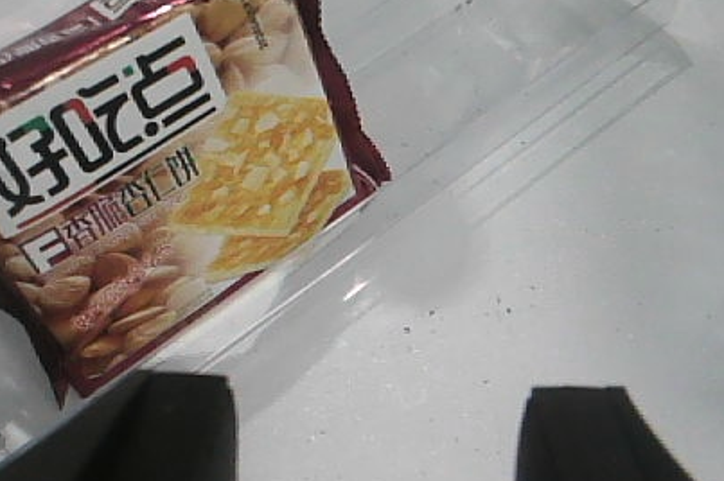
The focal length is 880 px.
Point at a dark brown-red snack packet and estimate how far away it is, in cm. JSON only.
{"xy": [117, 167], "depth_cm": 27.0}
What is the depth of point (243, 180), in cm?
30.5
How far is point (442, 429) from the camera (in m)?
0.325
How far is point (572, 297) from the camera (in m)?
0.352
